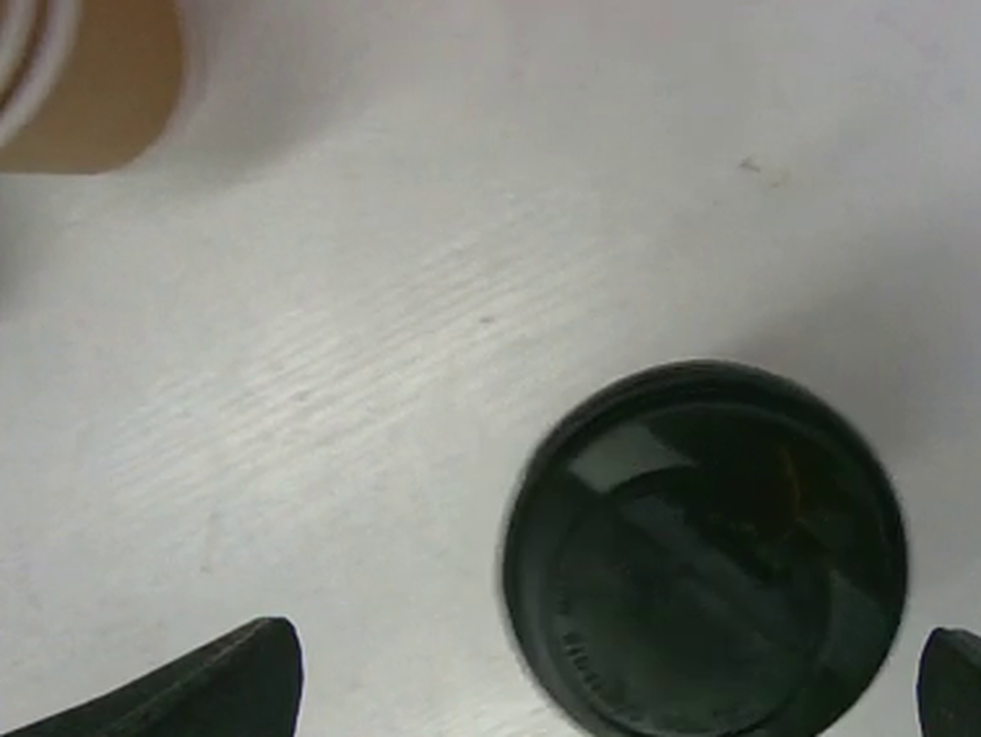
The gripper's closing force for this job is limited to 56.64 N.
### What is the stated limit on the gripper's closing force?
The gripper's closing force is limited to 56.64 N.

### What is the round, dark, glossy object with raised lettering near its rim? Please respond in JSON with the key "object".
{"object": "a lid"}

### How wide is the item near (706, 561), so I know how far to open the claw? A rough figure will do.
The item near (706, 561) is roughly 85 millimeters across.

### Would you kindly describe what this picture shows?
The picture shows a glossy, round, dark green or black lid on a whitish surface, with a partly visible tan object in the upper left corner and dark gripper tips at the lower edge.

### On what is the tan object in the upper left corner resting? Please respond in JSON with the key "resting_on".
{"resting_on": "a whitish surface"}

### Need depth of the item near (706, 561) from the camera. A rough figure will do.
The picture puts the item near (706, 561) at a depth of 212 millimeters.

